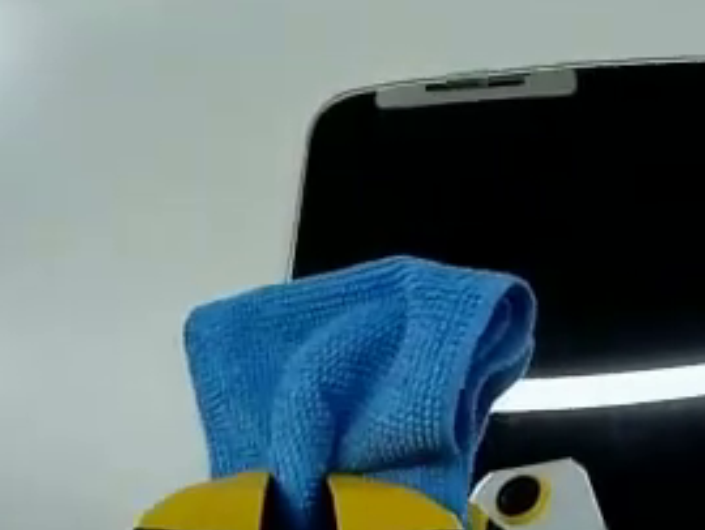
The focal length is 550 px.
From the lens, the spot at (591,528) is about twelve centimetres away.
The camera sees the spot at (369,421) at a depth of eleven centimetres.
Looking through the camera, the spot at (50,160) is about twenty-three centimetres away.
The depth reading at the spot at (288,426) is eleven centimetres.
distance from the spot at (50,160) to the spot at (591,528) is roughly twenty-six centimetres
